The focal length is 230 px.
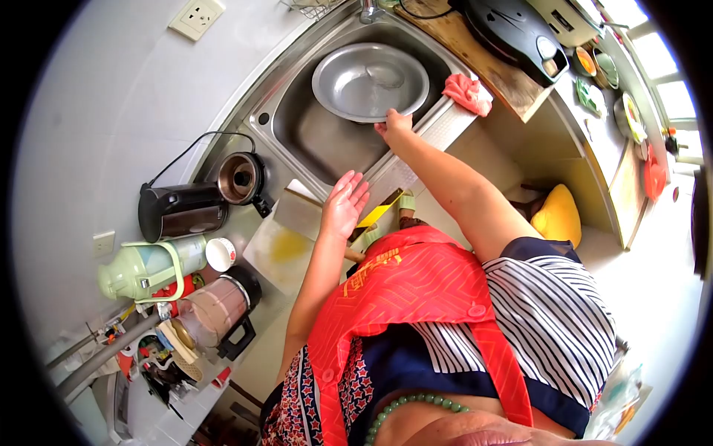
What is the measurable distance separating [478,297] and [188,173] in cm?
77.3

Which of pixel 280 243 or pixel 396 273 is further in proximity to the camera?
pixel 280 243

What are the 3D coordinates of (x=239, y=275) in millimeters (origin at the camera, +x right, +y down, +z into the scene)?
(-387, 167, 631)

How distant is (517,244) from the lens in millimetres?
201

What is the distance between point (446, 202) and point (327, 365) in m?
0.299

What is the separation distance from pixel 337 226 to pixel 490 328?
33.4 centimetres

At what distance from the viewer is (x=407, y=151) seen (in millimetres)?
431

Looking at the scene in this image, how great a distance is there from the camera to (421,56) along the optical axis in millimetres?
555

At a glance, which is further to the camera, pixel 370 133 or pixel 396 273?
pixel 370 133

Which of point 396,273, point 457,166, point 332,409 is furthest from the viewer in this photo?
point 457,166

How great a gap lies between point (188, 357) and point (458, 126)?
115.7 cm

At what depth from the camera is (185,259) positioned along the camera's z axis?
0.538 m

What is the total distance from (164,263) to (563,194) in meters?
1.550

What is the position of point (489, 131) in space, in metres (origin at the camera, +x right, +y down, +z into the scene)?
(0.892, -0.638, 1.339)

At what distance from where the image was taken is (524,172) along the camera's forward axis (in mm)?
1198

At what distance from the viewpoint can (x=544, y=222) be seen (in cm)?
79.4

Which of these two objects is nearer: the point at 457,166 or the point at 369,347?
the point at 369,347

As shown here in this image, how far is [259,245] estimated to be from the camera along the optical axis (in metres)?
0.619

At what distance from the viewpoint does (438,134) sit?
21.15 inches

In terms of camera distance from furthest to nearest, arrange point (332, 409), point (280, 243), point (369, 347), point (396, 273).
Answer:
point (280, 243) → point (396, 273) → point (369, 347) → point (332, 409)

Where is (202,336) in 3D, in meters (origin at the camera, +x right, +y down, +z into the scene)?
(-0.598, 0.425, 0.619)

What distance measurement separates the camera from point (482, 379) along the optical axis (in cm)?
12.7

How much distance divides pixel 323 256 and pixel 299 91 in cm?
51.4
